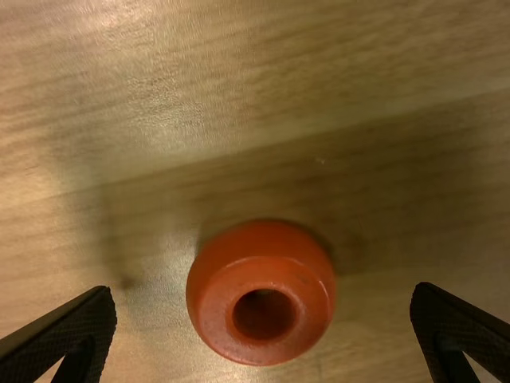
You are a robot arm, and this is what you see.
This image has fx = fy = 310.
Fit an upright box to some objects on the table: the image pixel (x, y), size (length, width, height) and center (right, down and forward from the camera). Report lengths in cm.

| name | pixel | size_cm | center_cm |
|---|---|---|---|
| orange rubber bead | [259, 292] | [3.9, 3.8, 1.9] | [0.1, 2.8, 9.2] |

